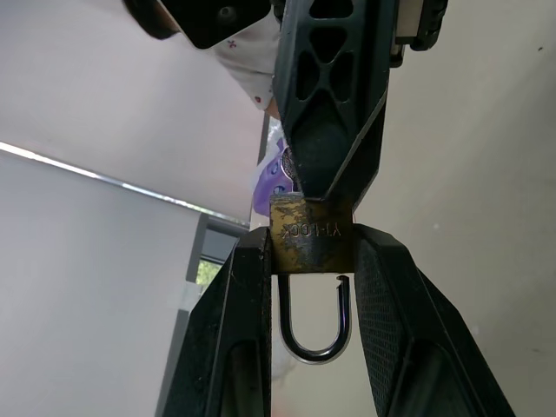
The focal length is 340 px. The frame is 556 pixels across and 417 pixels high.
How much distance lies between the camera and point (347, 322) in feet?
0.352

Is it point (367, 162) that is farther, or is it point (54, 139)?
point (54, 139)

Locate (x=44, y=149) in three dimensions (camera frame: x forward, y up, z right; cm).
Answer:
(88.5, 15.9, -61.2)

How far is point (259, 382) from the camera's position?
0.063 m

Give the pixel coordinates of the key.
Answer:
[289,171]

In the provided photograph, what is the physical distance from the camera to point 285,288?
0.337 feet

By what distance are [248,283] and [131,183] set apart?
95.2 cm

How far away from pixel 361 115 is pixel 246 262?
4.5cm

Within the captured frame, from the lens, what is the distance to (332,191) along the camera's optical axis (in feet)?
0.333

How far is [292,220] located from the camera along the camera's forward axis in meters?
0.097

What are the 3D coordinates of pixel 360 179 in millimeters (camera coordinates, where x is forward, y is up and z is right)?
(102, 9, 24)

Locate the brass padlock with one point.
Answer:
(310, 245)

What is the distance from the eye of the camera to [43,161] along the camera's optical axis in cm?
87.3

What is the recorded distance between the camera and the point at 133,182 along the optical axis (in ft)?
3.080

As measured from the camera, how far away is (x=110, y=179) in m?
0.914

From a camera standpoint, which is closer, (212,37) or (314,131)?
(314,131)

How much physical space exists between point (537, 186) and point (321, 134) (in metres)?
0.167

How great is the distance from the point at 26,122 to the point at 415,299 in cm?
110.3
